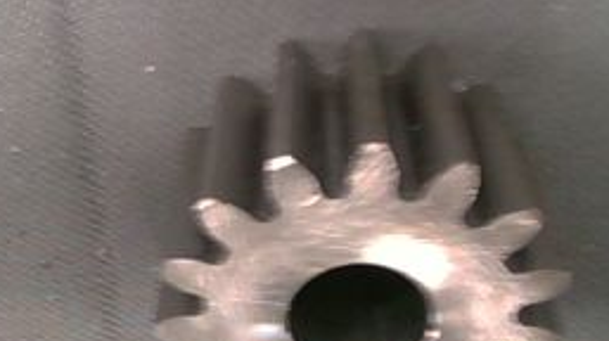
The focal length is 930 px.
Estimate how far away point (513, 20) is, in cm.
10.2
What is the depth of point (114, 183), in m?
0.112
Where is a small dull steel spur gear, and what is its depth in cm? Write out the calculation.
Pixel: (363, 207)
Edge pixels: (199, 225), (567, 280)
Size in the image = √((567 - 199)² + (280 - 225)²) = 372 px
Physical size ≈ 3.5 cm
Depth = focal length · physical size / size in the image = 930 · 3.5 / 372 = 8.8 cm
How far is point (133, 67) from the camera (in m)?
0.104
